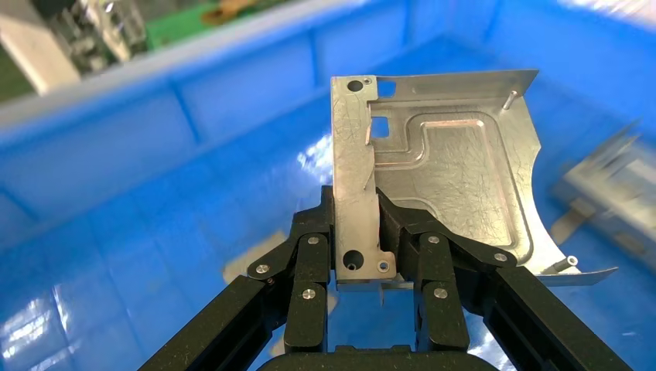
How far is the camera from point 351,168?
16.8 centimetres

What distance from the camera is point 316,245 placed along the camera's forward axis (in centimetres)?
11.9

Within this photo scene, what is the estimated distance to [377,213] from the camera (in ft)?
0.513
